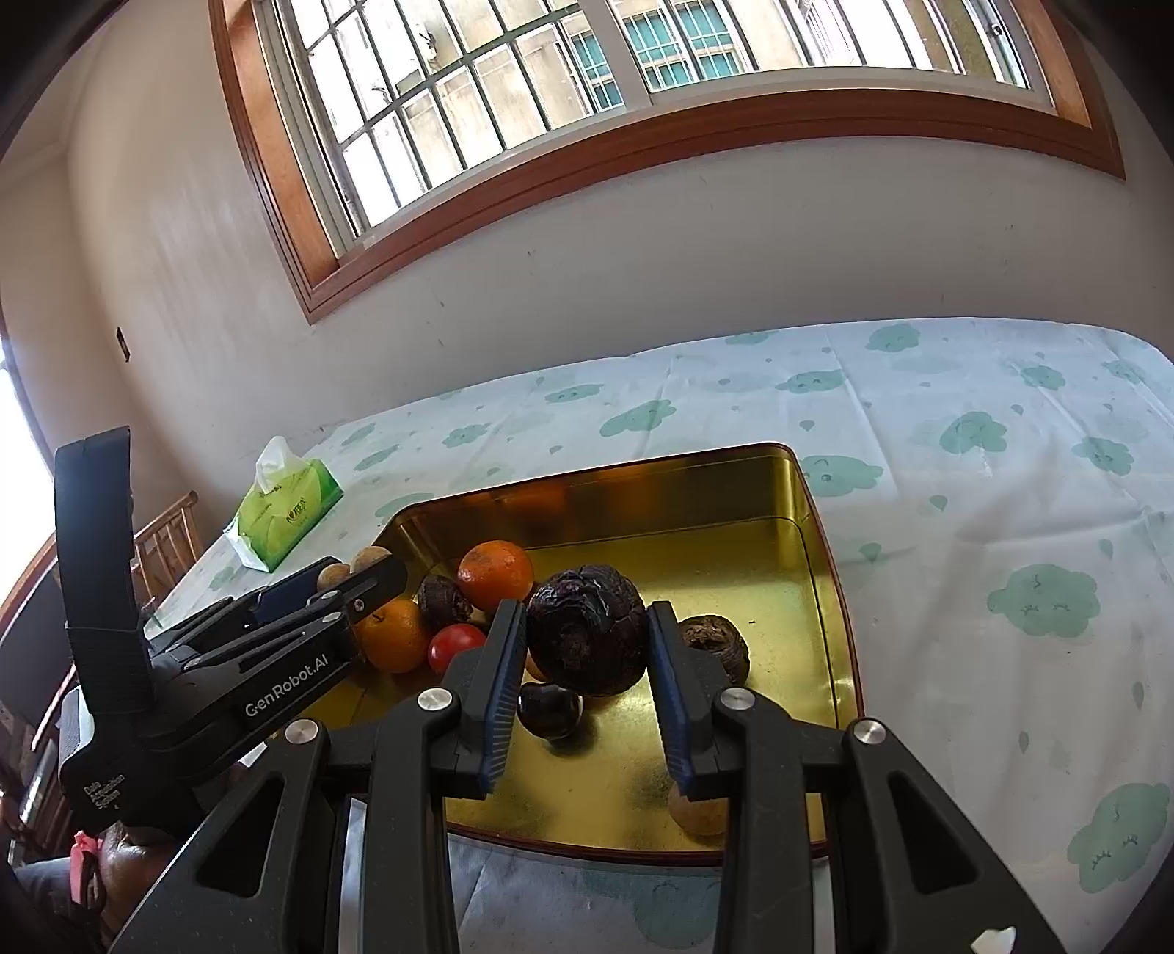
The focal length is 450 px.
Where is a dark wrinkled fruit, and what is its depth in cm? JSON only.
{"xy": [585, 617], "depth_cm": 10.9}
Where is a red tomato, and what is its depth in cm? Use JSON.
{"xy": [458, 637], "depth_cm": 20.2}
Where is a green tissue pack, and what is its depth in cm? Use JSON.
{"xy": [291, 494], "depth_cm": 41.6}
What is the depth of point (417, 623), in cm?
22.2
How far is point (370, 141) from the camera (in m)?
0.702
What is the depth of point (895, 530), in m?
0.192
